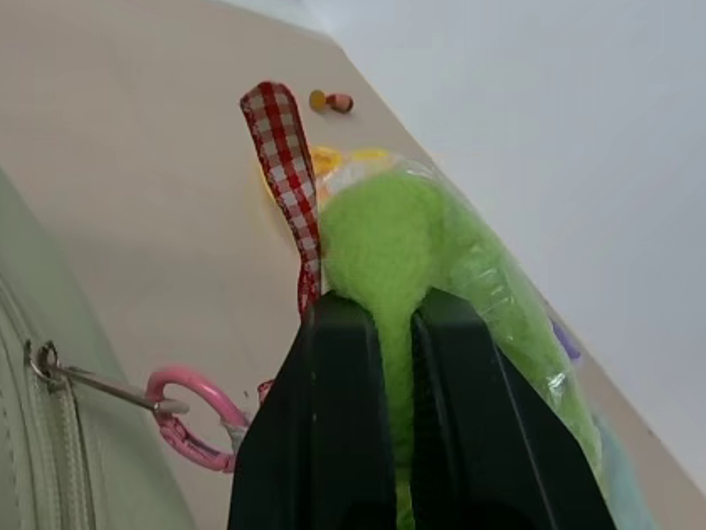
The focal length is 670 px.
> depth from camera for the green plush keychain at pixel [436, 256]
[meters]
The green plush keychain at pixel [436, 256] has a depth from the camera of 0.097 m.
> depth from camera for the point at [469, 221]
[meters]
The point at [469, 221] has a depth from the camera of 0.106 m.
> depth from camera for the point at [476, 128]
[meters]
The point at [476, 128] has a depth from the camera of 0.751 m.
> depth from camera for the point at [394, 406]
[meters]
The point at [394, 406] has a depth from the camera of 0.085 m.
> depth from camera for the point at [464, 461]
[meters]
The point at [464, 461] has a depth from the camera of 0.064 m.
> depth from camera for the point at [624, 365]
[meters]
The point at [624, 365] has a depth from the camera of 0.625 m.
